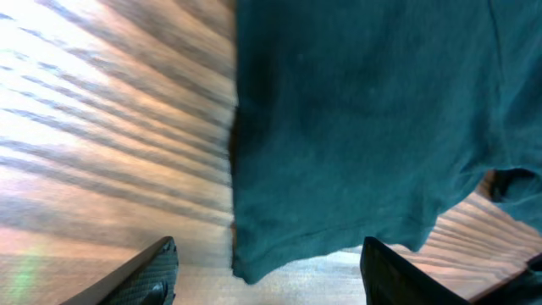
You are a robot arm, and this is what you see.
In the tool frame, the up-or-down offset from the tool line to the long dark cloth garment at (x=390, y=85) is 51 millimetres up.
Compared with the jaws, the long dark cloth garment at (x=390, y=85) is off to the right.
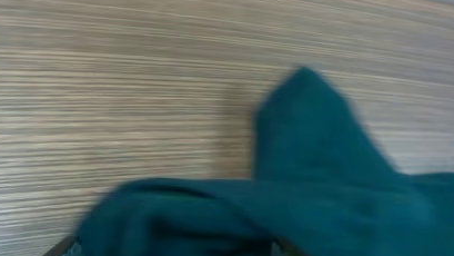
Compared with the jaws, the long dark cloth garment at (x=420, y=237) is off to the right.
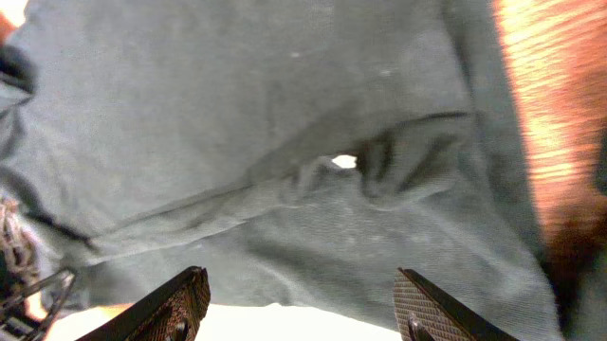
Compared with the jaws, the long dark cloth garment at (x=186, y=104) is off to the left.
